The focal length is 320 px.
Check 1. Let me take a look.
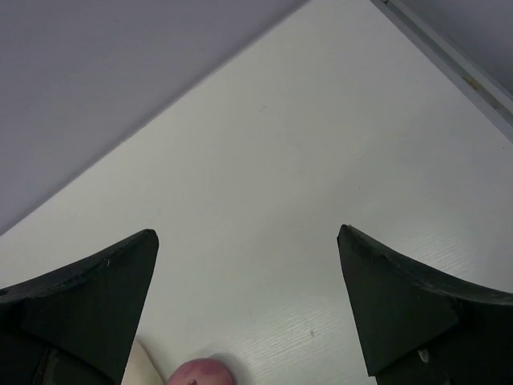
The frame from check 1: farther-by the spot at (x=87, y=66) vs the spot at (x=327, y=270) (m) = 0.12
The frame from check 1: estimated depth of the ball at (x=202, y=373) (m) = 0.35
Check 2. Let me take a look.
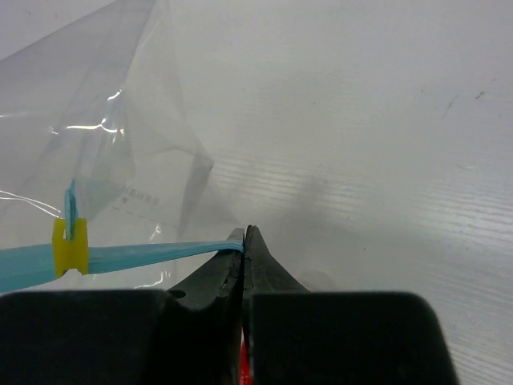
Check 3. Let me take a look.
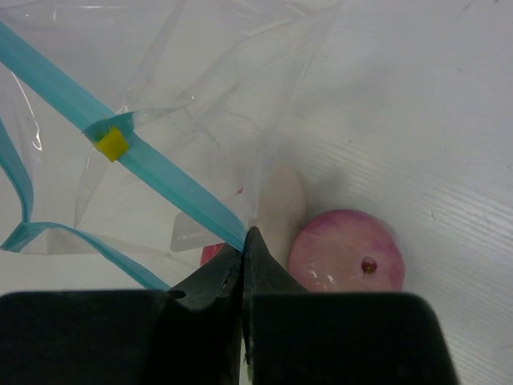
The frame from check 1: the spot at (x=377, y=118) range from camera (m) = 0.41
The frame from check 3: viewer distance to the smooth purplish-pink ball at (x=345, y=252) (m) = 0.20
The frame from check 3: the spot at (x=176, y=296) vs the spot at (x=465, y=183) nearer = spot at (x=176, y=296)
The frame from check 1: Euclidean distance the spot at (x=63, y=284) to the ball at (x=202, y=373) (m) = 0.32
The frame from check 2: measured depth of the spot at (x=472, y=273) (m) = 0.21
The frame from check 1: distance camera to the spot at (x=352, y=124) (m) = 0.42
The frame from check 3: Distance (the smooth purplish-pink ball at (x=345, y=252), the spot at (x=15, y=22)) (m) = 0.49
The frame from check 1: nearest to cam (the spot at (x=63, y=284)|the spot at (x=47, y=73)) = spot at (x=63, y=284)
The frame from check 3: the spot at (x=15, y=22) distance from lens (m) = 0.40
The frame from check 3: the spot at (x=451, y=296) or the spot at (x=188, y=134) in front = spot at (x=451, y=296)
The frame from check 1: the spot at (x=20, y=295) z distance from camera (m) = 0.07
